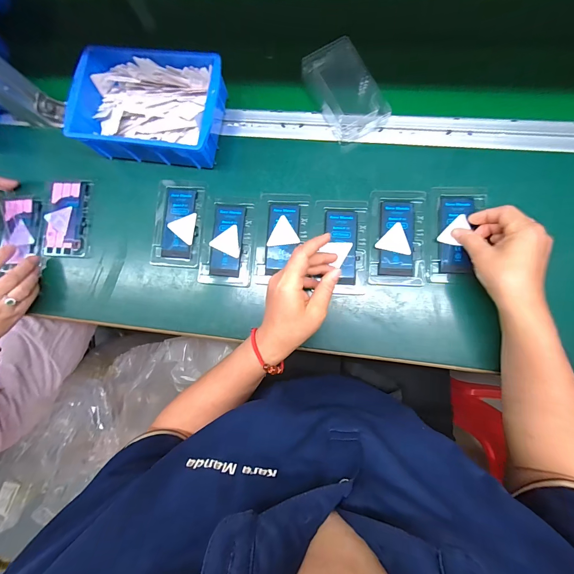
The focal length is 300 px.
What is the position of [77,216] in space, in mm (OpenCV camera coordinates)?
(-315, -106, 452)

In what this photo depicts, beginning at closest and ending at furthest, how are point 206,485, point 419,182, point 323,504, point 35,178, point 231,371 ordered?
point 323,504, point 206,485, point 231,371, point 419,182, point 35,178

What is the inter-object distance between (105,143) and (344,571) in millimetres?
528

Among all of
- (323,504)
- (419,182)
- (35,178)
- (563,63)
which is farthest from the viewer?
(563,63)

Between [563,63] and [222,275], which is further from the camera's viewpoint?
[563,63]

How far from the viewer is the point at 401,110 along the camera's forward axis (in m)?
1.102

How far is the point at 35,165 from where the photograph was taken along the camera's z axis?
0.479 metres

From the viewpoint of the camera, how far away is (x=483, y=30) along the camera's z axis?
2.903 feet

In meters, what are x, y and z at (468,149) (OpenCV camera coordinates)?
(0.256, -0.195, 0.425)

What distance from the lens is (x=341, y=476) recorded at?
23.3 centimetres

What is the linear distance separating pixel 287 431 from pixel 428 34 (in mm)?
1220

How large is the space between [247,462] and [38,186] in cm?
50.8

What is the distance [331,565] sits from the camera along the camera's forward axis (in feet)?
0.595

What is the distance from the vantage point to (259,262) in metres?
0.420

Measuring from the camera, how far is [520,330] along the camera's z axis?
1.082 ft

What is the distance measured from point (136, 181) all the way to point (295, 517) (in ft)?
1.508

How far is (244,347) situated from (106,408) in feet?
1.778

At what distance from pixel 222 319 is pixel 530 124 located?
0.505 metres

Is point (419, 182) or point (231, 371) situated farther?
point (419, 182)

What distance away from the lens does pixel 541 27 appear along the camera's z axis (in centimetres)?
80.4

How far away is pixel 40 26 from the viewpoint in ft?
1.674

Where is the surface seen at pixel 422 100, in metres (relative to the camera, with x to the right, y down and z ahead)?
(0.477, -0.659, 1.059)

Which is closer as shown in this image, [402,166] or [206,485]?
[206,485]
